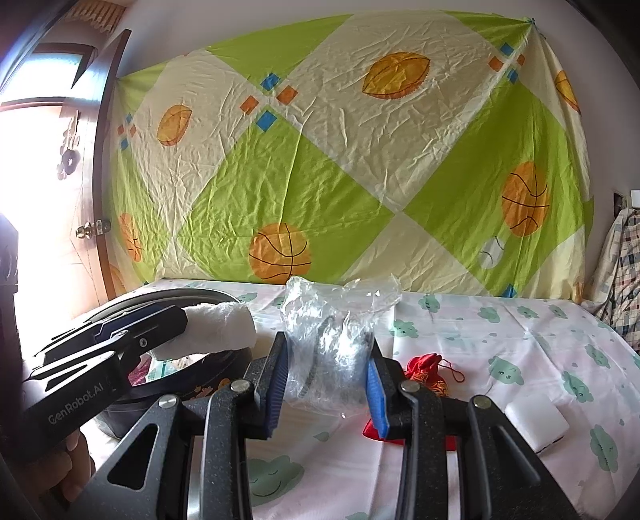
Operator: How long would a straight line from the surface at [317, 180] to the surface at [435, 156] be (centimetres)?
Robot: Somewhere around 23.2 centimetres.
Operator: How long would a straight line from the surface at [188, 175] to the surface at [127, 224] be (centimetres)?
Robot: Somewhere around 34.4 centimetres.
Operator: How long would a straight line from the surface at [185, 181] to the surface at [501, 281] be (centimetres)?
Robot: Somewhere around 77.7 centimetres.
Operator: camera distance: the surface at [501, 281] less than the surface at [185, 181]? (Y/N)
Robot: Y
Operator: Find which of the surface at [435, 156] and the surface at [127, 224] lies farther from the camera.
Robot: The surface at [127, 224] is further away.
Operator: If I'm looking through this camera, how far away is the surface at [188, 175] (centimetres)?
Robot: Close to 51.0 centimetres.
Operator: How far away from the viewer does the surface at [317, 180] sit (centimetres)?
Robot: It's 45.1 centimetres away.
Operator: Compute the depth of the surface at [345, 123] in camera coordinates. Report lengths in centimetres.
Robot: Somewhere near 40.3 centimetres.
